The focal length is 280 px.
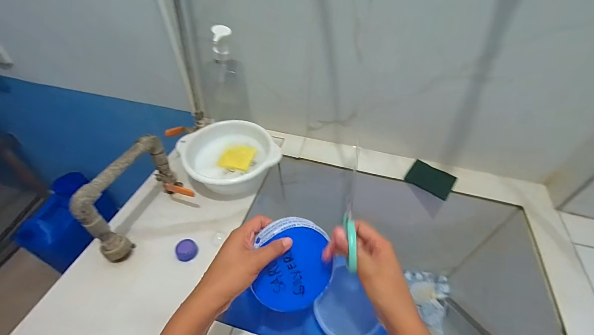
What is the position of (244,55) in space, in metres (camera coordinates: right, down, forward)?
(-0.123, -0.265, 0.664)

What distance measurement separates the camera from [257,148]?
69.4 cm

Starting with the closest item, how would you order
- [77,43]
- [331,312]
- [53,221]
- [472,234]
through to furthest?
[331,312], [472,234], [77,43], [53,221]

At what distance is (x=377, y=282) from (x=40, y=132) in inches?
67.31

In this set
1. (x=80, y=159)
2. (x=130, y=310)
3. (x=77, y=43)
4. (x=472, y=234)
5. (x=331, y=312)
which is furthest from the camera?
(x=80, y=159)

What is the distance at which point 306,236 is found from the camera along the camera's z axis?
366mm

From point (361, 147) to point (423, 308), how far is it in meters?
0.517

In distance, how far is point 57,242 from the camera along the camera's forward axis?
117.7 centimetres

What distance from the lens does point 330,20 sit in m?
0.570

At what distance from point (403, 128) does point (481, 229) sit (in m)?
0.339

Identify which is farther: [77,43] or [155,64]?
[155,64]

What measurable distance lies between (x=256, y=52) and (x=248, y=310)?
21.33 inches

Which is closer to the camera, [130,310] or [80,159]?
[130,310]

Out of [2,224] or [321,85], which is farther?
[2,224]

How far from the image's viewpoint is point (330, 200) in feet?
2.402

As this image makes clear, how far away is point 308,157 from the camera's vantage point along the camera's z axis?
74.4cm

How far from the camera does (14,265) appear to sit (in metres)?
1.433

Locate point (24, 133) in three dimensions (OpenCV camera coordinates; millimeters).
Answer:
(-1316, -164, 1358)

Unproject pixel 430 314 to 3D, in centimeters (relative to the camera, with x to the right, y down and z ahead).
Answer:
(38.7, 42.4, 81.4)

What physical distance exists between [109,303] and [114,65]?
0.937m

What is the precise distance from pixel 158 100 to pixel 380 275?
1.349 m

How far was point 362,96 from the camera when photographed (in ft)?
2.193

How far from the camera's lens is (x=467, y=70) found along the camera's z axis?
0.550 m
